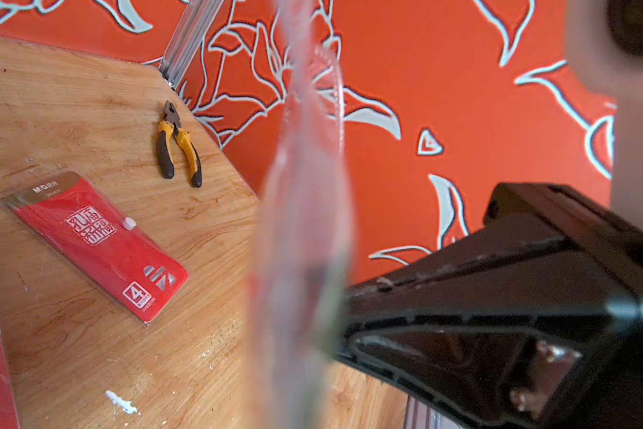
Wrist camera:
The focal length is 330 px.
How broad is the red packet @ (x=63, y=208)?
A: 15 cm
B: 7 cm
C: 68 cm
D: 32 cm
B
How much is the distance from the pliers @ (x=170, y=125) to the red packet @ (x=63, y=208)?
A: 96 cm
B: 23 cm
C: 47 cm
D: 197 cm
B
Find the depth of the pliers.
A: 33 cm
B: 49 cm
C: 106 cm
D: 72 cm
B
